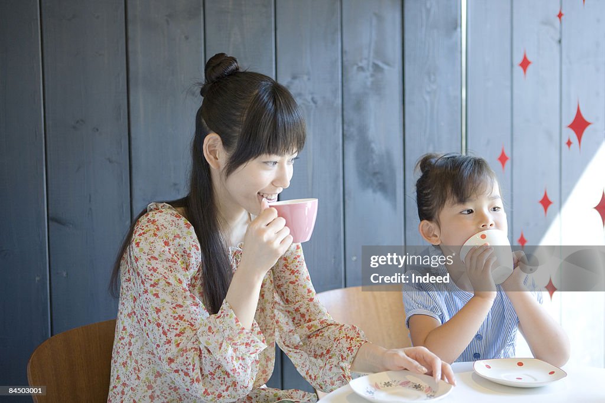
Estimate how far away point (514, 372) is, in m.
1.052
